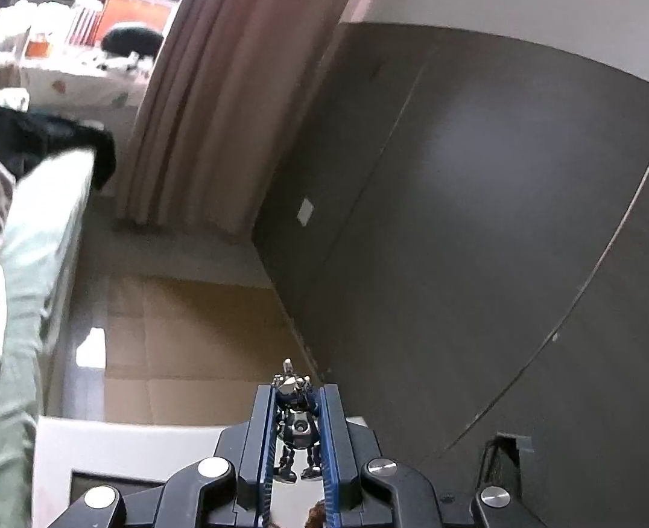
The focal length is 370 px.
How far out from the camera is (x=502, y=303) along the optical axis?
72.3 cm

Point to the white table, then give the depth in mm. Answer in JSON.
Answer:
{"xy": [148, 448], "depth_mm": 337}

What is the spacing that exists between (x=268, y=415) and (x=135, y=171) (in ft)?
5.086

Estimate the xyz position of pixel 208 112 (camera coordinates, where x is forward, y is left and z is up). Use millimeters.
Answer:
(1407, 466, 641)

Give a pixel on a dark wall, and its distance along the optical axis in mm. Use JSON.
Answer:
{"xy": [503, 242], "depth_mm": 743}

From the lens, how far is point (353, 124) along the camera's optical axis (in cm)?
127.9

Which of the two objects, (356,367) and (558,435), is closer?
(558,435)

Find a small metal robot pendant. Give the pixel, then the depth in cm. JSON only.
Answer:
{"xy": [295, 423], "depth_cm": 11.0}

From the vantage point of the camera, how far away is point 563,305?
1.982 ft

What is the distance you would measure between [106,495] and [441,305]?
2.847 feet

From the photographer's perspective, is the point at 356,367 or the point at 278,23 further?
the point at 278,23

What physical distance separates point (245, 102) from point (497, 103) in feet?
3.427

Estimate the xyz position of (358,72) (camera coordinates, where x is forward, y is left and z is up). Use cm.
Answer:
(129.3, -14.1, 74.0)

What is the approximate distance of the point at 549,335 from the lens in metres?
0.618

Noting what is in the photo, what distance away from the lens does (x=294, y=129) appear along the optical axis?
1600 mm

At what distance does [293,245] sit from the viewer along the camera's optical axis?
150.0 centimetres

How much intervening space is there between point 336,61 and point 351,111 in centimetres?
35.7

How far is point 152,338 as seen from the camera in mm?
1052

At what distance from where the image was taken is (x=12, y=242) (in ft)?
1.632

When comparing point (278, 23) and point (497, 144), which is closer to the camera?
point (497, 144)
